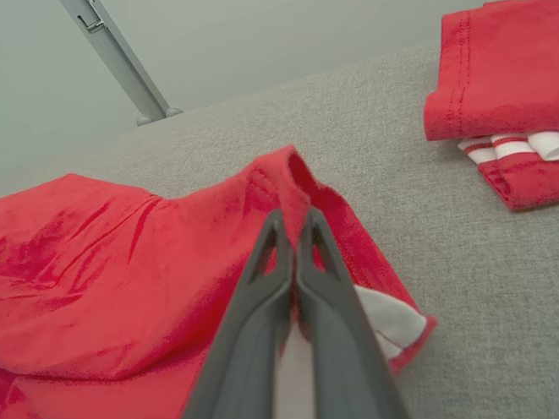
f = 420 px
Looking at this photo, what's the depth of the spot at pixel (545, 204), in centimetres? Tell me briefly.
Approximately 17.1 centimetres.
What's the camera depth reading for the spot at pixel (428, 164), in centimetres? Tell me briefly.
I'd say 21.4 centimetres.
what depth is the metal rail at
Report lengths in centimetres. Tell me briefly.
I'd say 65.7 centimetres.
